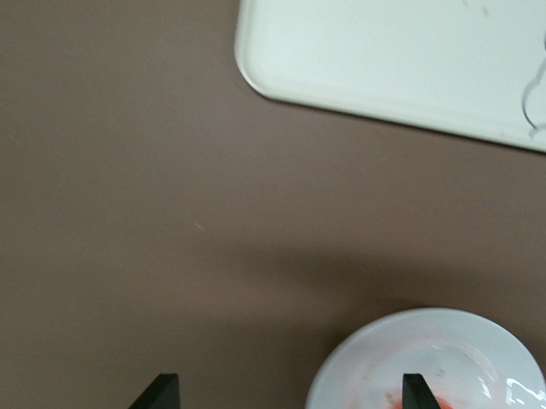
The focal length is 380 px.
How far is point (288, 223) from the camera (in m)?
0.347
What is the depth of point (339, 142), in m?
0.336
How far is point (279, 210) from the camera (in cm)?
34.5
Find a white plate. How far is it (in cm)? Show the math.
Location: (474, 365)
Endpoints: (308, 399), (541, 373)
Size in the image = √((541 - 308)² + (399 - 373)²) = 234 px
Physical size ≈ 21.5 cm
Distance from the camera = focal length · physical size / size in the image = 380 · 21.5 / 234 = 34.9 cm
